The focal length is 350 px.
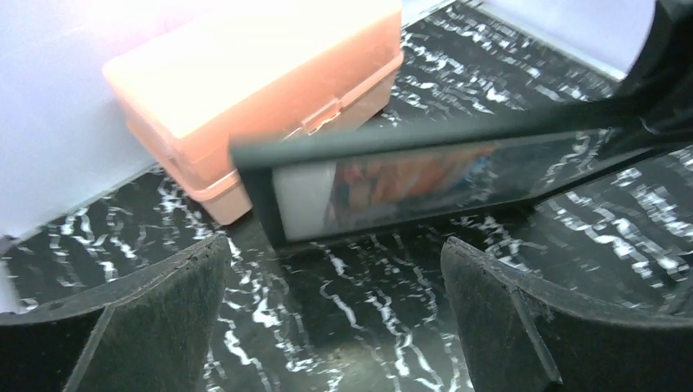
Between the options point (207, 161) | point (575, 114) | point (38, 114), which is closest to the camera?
point (575, 114)

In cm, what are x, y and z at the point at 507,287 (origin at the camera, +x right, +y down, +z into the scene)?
(4.4, 2.3, 9.2)

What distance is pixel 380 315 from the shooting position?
0.482 m

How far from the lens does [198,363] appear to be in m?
0.119

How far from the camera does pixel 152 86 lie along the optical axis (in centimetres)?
43.6

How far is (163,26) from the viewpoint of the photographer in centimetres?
51.5

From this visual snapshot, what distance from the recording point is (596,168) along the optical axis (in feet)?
1.172

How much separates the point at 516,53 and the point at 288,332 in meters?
0.763

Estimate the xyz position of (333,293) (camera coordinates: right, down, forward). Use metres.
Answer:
(-0.010, 0.133, 0.500)

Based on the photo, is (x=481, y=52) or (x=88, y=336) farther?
(x=481, y=52)

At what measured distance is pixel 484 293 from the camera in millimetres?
107

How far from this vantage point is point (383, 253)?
53.2 centimetres

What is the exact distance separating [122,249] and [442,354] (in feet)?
1.622

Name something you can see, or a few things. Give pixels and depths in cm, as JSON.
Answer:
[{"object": "peach box", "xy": [245, 90], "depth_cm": 42.9}]

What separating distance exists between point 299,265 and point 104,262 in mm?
298

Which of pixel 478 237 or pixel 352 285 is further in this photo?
pixel 478 237

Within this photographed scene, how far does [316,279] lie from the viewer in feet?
1.679

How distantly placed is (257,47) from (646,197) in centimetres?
66.1
